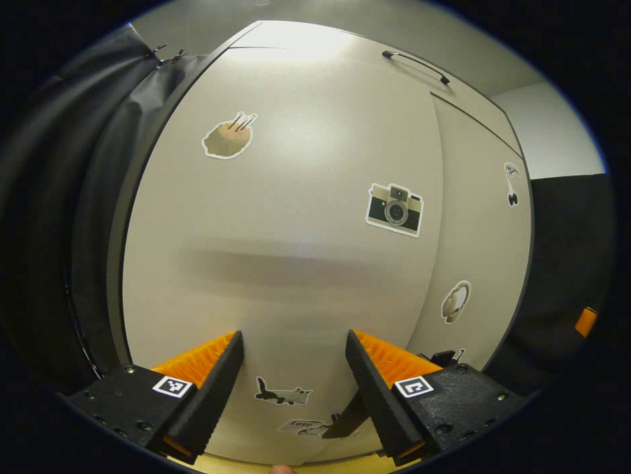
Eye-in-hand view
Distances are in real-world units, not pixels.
**What is the distance between point x=257, y=227 and point x=141, y=156, measured point to point? Tell me briefly.**
Around 0.135 m, point to point.

**Point x=153, y=169 and point x=224, y=246: distance? Tell me briefly.**
My estimate is 0.101 m.

**Depth check: is point x=153, y=169 in front of point x=413, y=166 from the camera's point of view? Reply YES or NO.**
YES

**Taking depth into account, what's the distance between point x=326, y=92 and point x=413, y=166? Tell me briefly.**
Roughly 0.117 m.

**Say the depth of point x=141, y=156. Tell me briefly.**
It's 0.130 m away.

**Compute the depth of point x=257, y=227 in camera coordinates. Tell me briefly.**
The depth is 0.145 m.

**Give me the range from the camera to point x=267, y=370. Tell me briefly.**
I'd estimate 0.137 m.

**What is the distance between the camera and point x=224, y=246? Tell me briefly.**
Roughly 0.140 m from the viewpoint.

